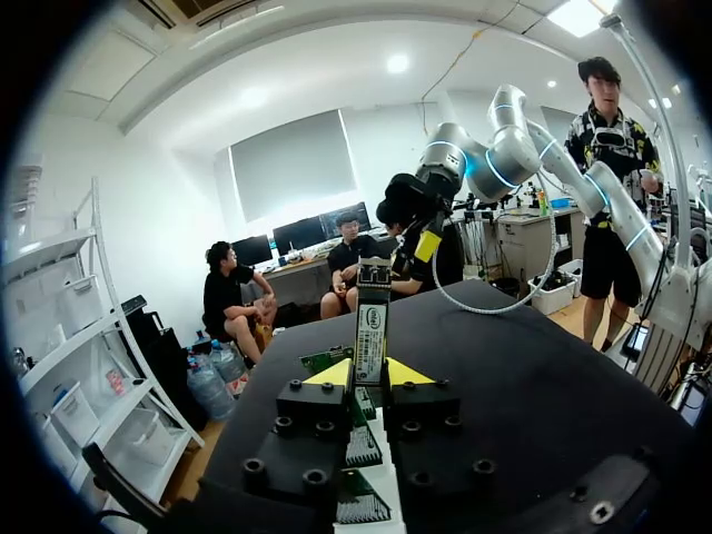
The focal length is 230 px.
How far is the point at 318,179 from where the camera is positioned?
8.794 feet

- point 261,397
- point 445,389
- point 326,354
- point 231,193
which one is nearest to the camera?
point 445,389

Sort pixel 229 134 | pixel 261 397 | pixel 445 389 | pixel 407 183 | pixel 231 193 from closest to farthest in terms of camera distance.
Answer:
pixel 445 389, pixel 407 183, pixel 261 397, pixel 229 134, pixel 231 193

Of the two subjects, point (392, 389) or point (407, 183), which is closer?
point (392, 389)

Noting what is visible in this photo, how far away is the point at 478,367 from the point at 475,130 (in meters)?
3.213

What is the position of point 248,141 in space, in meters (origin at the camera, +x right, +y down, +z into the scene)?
(-1.587, -1.741, 2.488)

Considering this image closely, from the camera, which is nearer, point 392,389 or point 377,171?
point 392,389

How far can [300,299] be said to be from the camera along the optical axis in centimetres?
291.7

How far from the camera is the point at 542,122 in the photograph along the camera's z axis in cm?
242.0

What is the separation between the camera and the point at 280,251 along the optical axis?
2.727 m

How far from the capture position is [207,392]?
3.738ft

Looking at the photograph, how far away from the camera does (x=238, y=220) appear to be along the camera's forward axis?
273.9 cm

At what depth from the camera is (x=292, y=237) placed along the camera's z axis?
2.724 m

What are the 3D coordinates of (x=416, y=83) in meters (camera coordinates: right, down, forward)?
(0.611, -2.336, 2.170)

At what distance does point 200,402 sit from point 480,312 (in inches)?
68.64

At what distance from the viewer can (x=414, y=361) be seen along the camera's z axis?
42.0cm

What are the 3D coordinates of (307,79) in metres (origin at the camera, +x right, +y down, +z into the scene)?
(-0.613, -1.973, 1.740)

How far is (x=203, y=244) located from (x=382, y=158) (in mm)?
2405

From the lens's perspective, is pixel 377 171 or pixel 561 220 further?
pixel 377 171

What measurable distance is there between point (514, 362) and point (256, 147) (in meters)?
3.314

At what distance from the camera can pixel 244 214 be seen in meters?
2.721

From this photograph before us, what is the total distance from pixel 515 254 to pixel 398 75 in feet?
7.555

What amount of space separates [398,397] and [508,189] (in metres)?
0.484
